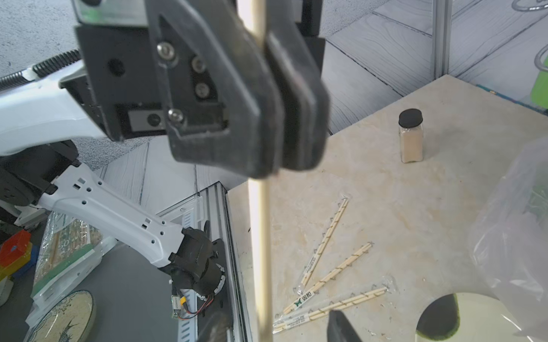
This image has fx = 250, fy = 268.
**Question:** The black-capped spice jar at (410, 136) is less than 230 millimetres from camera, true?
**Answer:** no

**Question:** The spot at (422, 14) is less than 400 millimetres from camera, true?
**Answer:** no

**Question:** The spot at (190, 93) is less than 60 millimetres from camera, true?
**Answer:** no

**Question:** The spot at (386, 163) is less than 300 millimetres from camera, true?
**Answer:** no

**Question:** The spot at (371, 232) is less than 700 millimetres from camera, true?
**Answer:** yes

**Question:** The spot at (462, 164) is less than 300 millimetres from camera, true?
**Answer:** no

